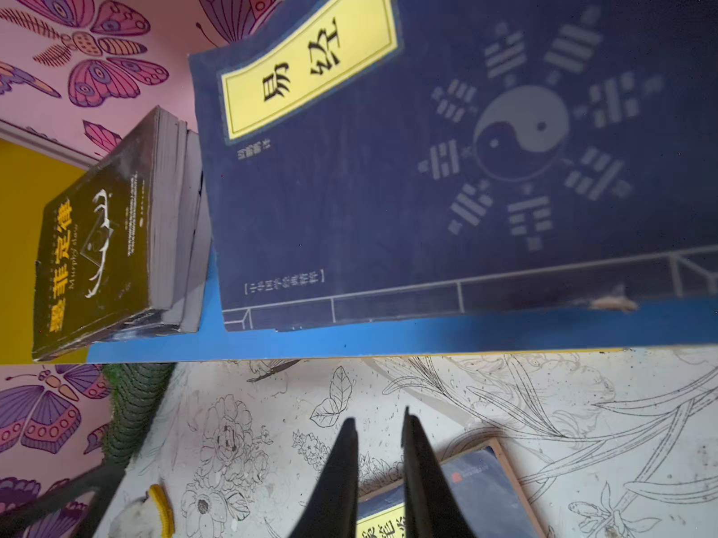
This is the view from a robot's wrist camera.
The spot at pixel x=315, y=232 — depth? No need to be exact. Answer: 122 mm
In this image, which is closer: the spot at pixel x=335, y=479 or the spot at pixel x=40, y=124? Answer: the spot at pixel x=335, y=479
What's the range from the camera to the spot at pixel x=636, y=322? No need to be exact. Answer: 92 mm
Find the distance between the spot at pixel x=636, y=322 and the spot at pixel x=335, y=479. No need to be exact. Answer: 101 mm
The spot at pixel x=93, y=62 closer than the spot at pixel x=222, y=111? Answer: nope
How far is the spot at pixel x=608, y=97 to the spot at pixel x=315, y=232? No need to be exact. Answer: 98 mm
